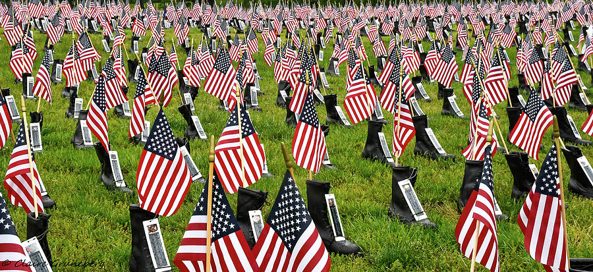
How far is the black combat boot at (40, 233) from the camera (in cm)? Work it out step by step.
Opposite edges: (49, 214), (51, 266)
True size ≈ 37.1 cm
Size in the image = √((51 - 49)² + (266 - 214)²) = 52 px
Focal length ≈ 560 px
Distance from the camera = focal length · true size / size in the image = 560 · 37.1 / 52 = 399.5 cm
